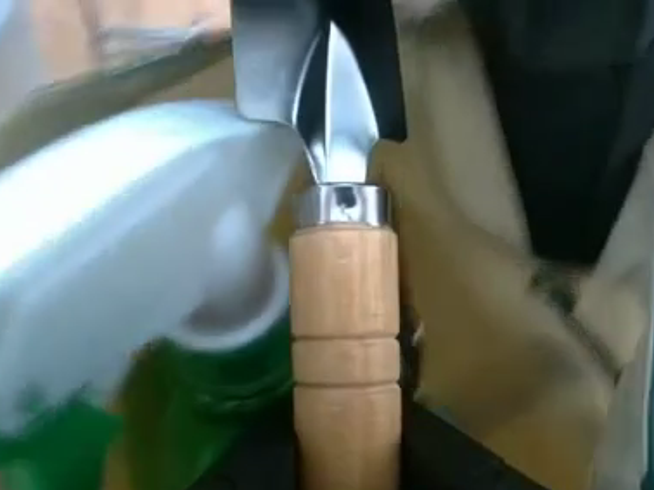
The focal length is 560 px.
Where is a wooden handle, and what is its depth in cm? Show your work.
Position in the image: (341, 253)
Endpoints: (297, 425), (400, 423)
Span in the image = √((400 − 297)² + (425 − 423)²) = 103 px
Actual span ≈ 1.6 cm
Distance from the camera = focal length × actual span ÷ span in the image = 560 × 1.6 ÷ 103 = 8.7 cm
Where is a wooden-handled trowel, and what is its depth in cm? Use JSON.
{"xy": [315, 45], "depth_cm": 9.0}
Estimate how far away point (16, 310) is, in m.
0.078
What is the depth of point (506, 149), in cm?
10.8
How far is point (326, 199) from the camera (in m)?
0.087
